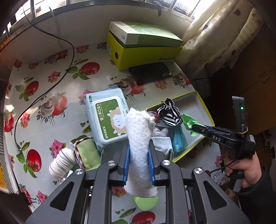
At what distance from the camera does the wipes pack at pixel (107, 119) appear? -> 0.204 meters.
Find the distance between the phone at pixel (150, 72) and the camera. -> 0.357 meters.
Distance, point (122, 155) to the wipes pack at pixel (107, 119)? -> 0.127 meters.
In this picture, how far from the camera is point (144, 106)? -> 0.310 meters.
Tell me the distance from the viewpoint to point (122, 155). -> 0.089 meters.
Range to point (71, 107)? -> 0.255 meters.
Could you estimate how far point (149, 99) is from the camera? -> 0.325 meters.
Estimate the camera's range to point (156, 174). -> 0.071 meters.
